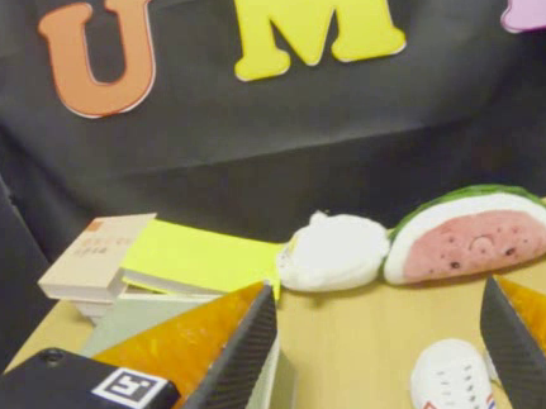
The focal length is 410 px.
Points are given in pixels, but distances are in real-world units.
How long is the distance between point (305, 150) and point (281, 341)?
0.441m

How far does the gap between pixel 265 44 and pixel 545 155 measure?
66.3cm

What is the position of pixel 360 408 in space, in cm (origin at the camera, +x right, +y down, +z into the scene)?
(8.1, 28.7, 42.5)

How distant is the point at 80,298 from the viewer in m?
0.622

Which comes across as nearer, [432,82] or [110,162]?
[432,82]

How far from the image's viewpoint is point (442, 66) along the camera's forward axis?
2.293 feet

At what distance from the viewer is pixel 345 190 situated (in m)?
0.852

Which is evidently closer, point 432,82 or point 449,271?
point 449,271

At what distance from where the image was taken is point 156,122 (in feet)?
2.800

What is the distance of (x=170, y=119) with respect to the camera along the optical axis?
2.777ft

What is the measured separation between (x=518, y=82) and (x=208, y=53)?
0.649 meters

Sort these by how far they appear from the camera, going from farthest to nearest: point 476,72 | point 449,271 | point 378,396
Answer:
point 476,72 > point 449,271 > point 378,396

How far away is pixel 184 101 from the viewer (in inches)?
32.48

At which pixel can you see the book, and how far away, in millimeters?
(96, 253), 689 millimeters

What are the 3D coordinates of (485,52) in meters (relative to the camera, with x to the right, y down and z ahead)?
(0.410, -0.336, 0.666)

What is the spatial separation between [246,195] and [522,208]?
561mm

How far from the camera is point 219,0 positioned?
0.722 metres

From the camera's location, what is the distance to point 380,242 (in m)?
0.620
